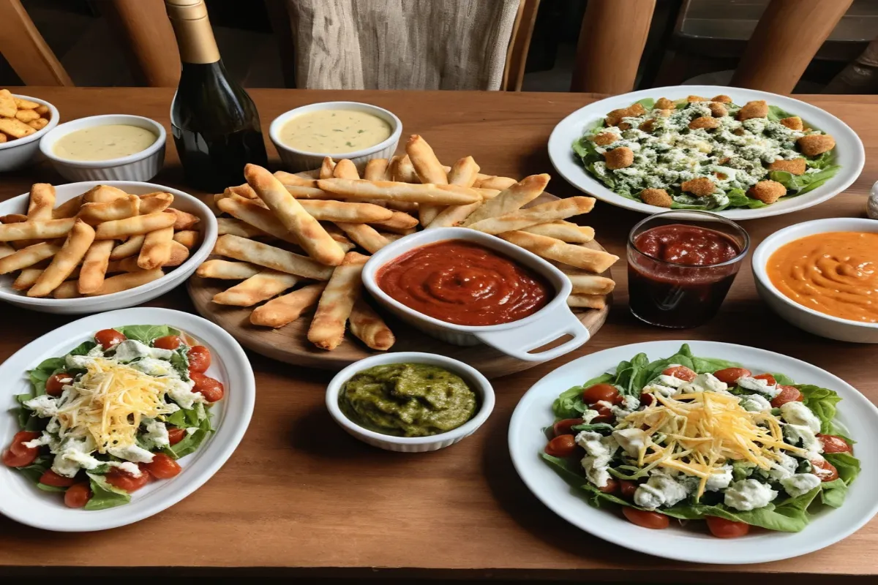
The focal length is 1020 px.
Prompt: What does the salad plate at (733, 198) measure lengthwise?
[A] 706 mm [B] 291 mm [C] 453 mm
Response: [B]

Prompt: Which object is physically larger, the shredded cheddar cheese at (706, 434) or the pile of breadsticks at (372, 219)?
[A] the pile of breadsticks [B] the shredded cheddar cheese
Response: [A]

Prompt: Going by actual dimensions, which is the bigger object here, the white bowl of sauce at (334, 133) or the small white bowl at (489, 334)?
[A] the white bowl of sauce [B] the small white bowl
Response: [B]

